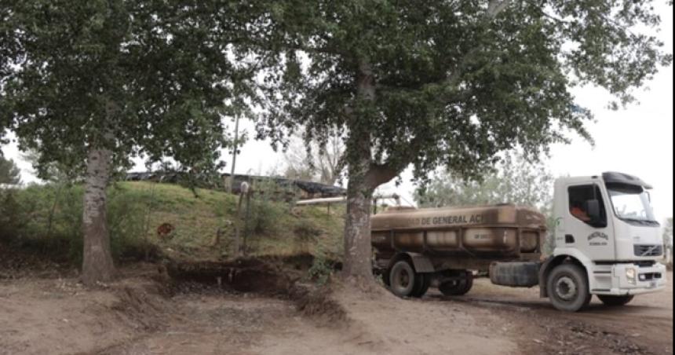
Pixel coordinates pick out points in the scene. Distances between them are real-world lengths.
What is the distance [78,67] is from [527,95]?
8.52 meters

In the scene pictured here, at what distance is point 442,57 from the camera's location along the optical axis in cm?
1222

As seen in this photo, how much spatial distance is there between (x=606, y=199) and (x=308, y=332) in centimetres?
662

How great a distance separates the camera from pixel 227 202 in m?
22.4

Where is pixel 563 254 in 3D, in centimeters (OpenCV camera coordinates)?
(479, 162, 1176)

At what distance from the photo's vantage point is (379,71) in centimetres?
1264

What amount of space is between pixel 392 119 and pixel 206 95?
4083 millimetres

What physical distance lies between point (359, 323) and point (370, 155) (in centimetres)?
452

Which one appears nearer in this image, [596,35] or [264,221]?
[596,35]

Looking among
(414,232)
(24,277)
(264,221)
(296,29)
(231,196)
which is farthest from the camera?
(231,196)

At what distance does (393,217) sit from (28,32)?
33.7 feet

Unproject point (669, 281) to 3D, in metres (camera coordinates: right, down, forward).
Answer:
(10.89, 3.41, 18.20)

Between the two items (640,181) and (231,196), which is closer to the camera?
(640,181)

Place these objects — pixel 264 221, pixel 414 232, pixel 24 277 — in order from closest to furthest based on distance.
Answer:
pixel 24 277
pixel 414 232
pixel 264 221

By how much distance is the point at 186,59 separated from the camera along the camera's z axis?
10.2m

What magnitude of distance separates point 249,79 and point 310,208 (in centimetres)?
1152

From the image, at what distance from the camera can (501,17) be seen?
41.0 feet

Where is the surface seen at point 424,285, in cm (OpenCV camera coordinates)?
(233, 290, 1495)

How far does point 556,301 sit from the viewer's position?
1197cm

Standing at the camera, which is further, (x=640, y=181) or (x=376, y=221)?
(x=376, y=221)

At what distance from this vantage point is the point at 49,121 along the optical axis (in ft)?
34.4

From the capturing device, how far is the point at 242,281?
16.5 m

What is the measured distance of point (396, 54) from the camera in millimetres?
11570
